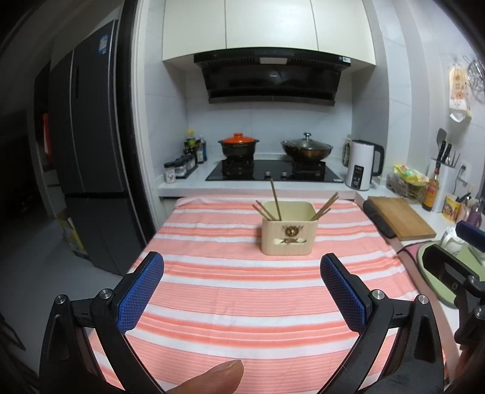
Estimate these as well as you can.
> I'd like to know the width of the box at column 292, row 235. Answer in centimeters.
15 cm
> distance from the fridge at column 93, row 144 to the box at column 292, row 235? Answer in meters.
1.11 m
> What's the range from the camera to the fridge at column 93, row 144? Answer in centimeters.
79 cm
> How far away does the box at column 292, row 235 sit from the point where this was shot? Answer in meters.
0.50 m
